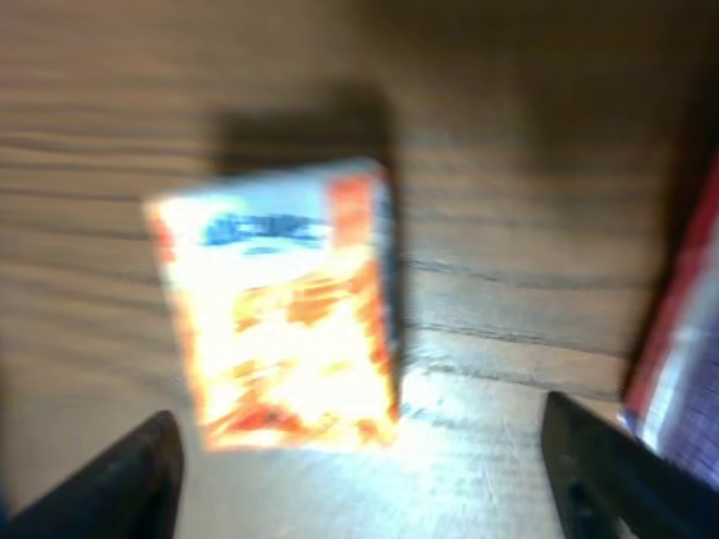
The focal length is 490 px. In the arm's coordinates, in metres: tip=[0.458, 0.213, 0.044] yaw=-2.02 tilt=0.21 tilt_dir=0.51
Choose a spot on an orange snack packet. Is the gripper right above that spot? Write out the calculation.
Orange snack packet: at (285, 306)
Where the gripper would land: (365, 381)
Offset right in the image ≈ -0.018 m
Offset up in the image ≈ 0.020 m
Image right, in the arm's axes = (cos(yaw), sin(yaw)) = (cos(-2.02), sin(-2.02)) = (-0.434, -0.901)
Image up, in the arm's axes = (-sin(yaw), cos(yaw)) = (0.901, -0.434)
Move = offset right * image right + offset up * image up = -0.018 * (-0.434, -0.901) + 0.020 * (0.901, -0.434) = (0.026, 0.008) m
Target = tip + move = (0.458, 0.213) + (0.026, 0.008) = (0.484, 0.221) m
Distance to move = sqrt(0.026^2 + 0.008^2) = 0.027 m
Lined up (within 0.02 m)? 0.027 >= 0.02, so no
